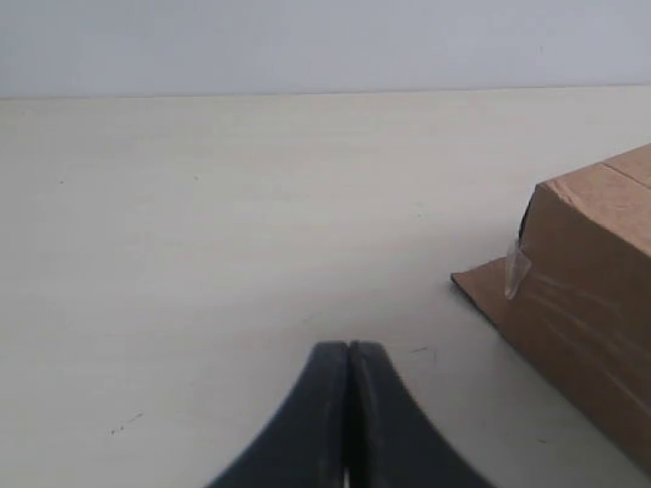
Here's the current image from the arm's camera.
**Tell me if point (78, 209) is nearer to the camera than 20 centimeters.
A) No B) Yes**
A)

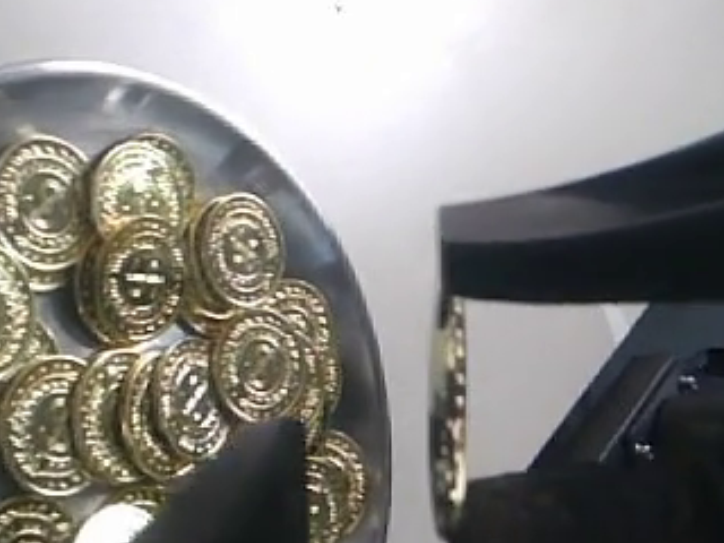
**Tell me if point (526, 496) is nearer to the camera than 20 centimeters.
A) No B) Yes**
B)

